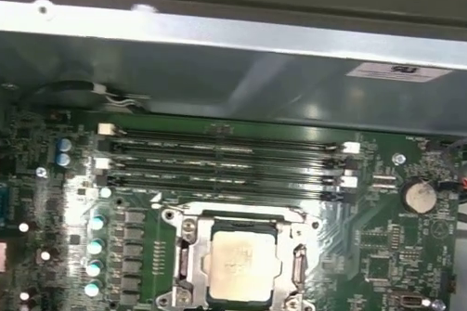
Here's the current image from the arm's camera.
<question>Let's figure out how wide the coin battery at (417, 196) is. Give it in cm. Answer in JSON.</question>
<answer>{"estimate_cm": 2.3}</answer>
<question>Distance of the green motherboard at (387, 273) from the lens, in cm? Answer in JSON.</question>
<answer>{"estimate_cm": 24.2}</answer>
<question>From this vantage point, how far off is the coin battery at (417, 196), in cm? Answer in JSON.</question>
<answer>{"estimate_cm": 23.5}</answer>
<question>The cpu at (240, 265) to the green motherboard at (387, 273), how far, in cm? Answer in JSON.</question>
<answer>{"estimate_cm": 10.1}</answer>
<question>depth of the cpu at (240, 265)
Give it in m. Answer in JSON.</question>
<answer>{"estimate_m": 0.230}</answer>
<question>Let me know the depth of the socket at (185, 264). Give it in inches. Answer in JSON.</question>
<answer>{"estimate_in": 9.2}</answer>
